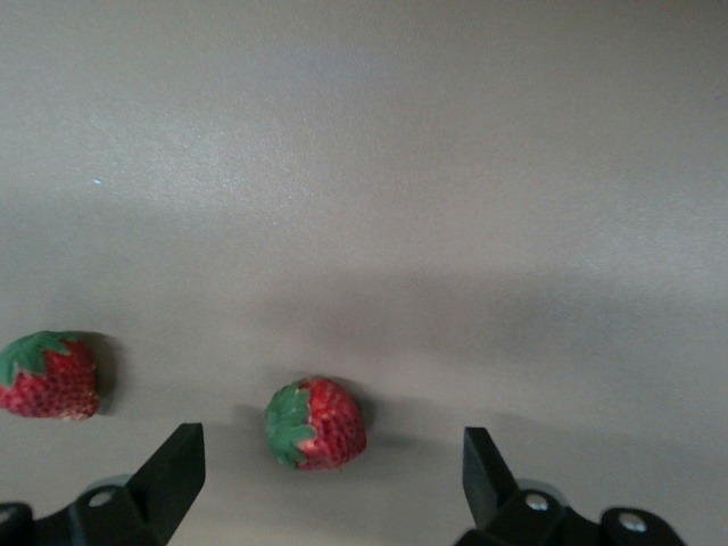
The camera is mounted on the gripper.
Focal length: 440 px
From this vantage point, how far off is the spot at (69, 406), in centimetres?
15.7
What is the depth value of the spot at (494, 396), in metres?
0.169
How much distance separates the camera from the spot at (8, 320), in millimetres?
173
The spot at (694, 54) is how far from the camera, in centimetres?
15.5
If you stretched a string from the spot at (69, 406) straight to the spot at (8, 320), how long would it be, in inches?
1.9
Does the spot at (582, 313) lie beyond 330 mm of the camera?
no
